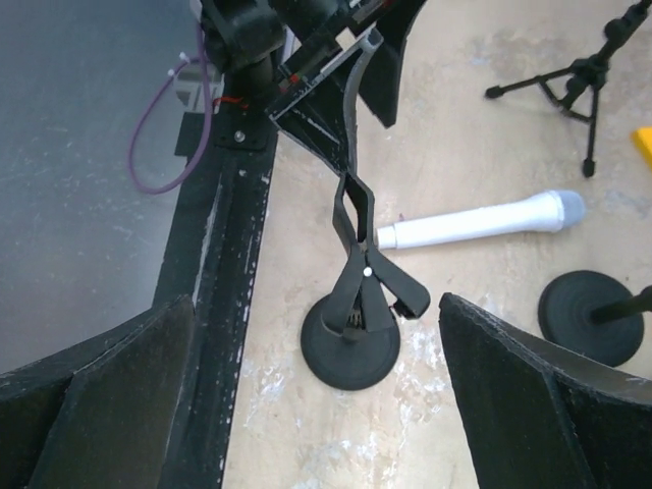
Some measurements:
> Guess how far the spot at pixel (129, 403) is from the lens. Measure in mm. A rough figure will do.
~103 mm
> I need to know: is the spot at pixel (341, 406) nearer the camera than the spot at pixel (248, 84) is? Write 1 for yes and 0 for no.
1
> Report the depth value at the spot at pixel (385, 129). Measure in mm. A rough figure will do.
~577 mm
> Estimate the distance from the camera to the spot at pixel (234, 157). Measure in mm. A rough figure will do.
~565 mm
